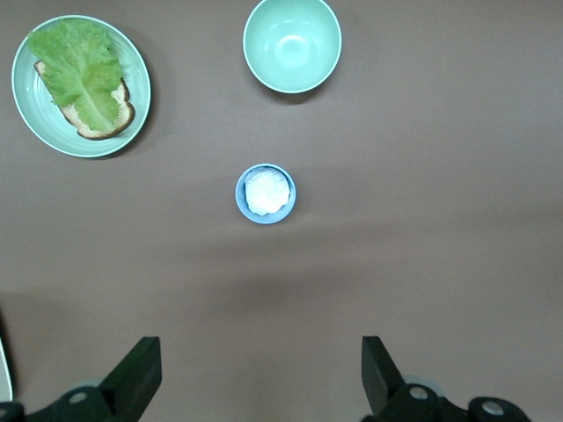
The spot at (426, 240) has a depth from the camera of 0.562 m.
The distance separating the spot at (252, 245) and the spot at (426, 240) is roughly 0.286 m.
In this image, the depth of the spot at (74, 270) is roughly 0.560 m.
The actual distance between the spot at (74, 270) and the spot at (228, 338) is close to 0.280 m.
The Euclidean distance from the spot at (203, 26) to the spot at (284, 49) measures 0.127 m.
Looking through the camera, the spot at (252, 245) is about 0.560 m away.
